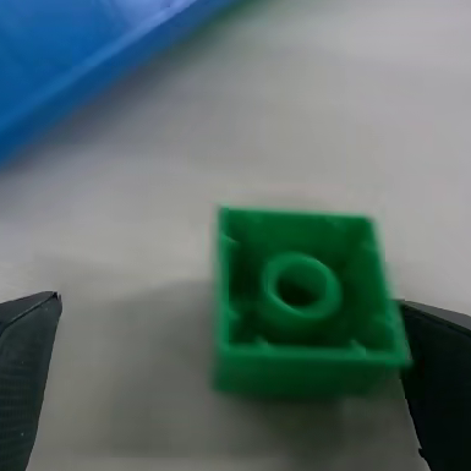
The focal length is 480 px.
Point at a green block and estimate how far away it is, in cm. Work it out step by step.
Location: (310, 324)
Endpoints: (311, 396), (314, 213)
Size in pixels = √((314 − 311)² + (396 − 213)²) = 183 px
Real size ≈ 3.6 cm
Depth = focal length × real size / size in pixels = 480 × 3.6 / 183 = 9.4 cm
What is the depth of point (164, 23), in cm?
12.1
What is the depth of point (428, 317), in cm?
8.8
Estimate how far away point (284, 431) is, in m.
0.096
